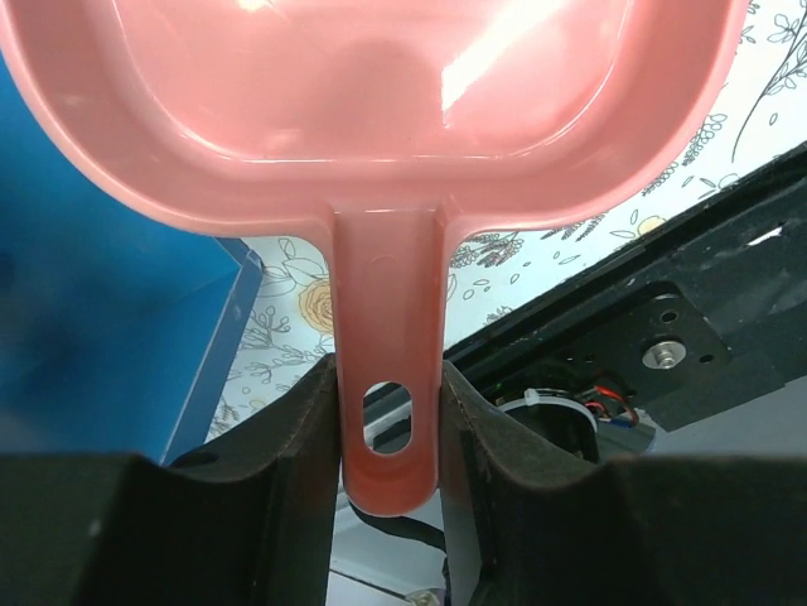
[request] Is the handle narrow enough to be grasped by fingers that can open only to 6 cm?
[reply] Yes.
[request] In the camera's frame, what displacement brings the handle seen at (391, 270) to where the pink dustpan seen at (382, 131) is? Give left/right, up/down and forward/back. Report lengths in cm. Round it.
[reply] Left by 0 cm; up by 3 cm; forward by 1 cm.
